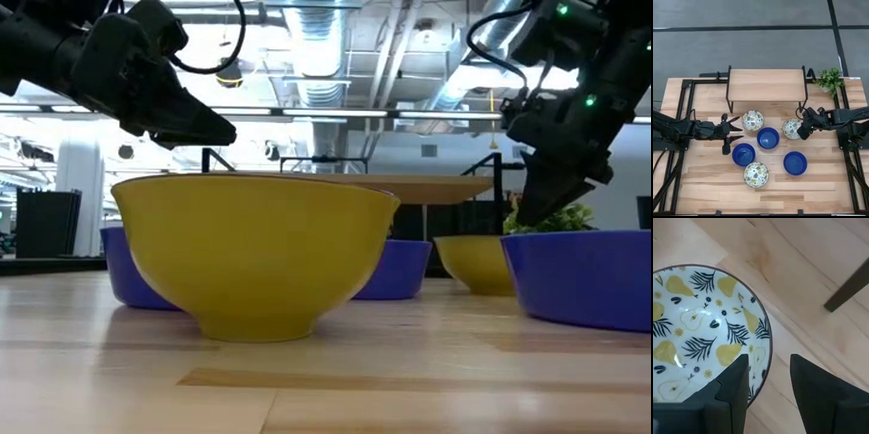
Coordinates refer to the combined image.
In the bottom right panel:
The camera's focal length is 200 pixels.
Q1. Give the horizontal offset in the image from the fingertips to the patterned bowl at (679, 332). [cm] Roughly is fine.
A1. 7 cm left.

Q2. Tell me how much farther the gripper must advance to line up with the patterned bowl at (679, 332). [cm] Roughly is fine.
A2. Approximately 6 cm.

